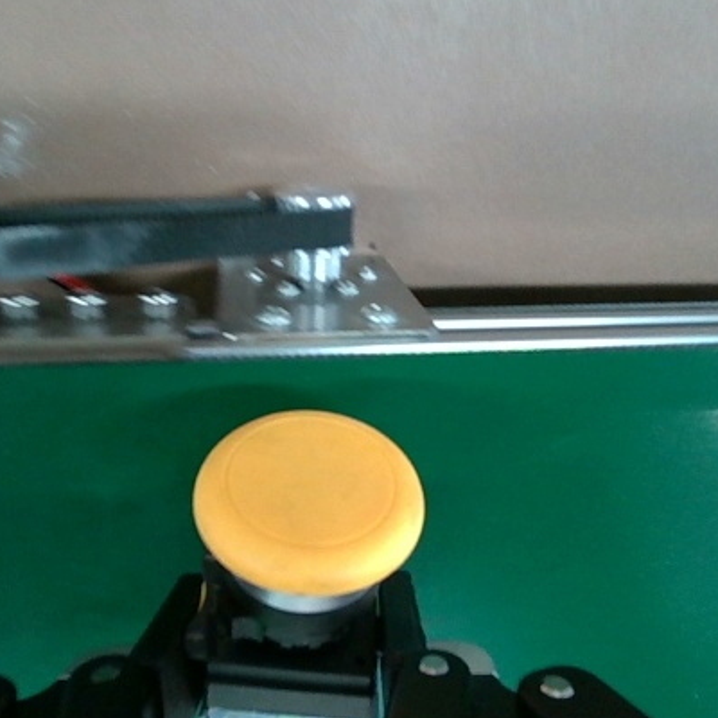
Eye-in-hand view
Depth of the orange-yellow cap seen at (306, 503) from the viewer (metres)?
About 0.121 m.
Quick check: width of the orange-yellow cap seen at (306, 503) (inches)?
About 1.6 in.
